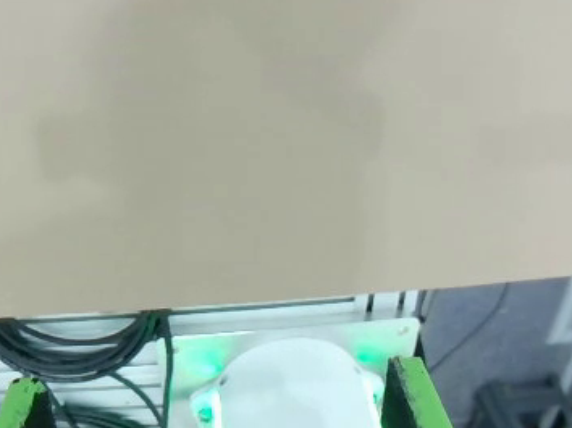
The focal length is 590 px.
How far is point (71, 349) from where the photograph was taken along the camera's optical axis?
19.57 inches

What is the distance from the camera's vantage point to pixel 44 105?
9.65 inches

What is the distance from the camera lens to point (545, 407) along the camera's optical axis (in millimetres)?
1788

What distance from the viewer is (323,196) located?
29.2cm

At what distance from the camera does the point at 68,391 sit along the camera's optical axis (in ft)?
1.71

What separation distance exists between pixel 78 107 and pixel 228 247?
10.4 cm

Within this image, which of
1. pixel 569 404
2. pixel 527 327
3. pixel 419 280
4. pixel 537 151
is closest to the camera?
pixel 537 151

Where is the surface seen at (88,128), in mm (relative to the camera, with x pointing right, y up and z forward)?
(-89, 40, 254)

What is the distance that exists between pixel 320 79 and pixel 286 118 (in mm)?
24

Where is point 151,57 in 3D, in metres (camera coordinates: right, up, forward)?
(-0.057, 0.068, 0.243)

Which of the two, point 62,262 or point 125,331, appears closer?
point 62,262

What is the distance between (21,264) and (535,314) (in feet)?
5.53

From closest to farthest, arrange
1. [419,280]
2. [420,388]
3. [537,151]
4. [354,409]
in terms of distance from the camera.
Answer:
[420,388]
[537,151]
[419,280]
[354,409]

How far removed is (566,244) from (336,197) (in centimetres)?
15.7

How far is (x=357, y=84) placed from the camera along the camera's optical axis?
0.872ft

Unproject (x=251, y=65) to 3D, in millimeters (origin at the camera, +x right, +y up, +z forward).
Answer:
(-14, 66, 253)

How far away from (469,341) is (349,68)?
1.58 metres

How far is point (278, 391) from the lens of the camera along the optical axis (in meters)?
0.48

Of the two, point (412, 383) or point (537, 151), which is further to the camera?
point (537, 151)

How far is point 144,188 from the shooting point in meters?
0.27

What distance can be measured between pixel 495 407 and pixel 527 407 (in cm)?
12.8

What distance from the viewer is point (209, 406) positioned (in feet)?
1.70

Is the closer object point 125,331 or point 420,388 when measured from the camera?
point 420,388
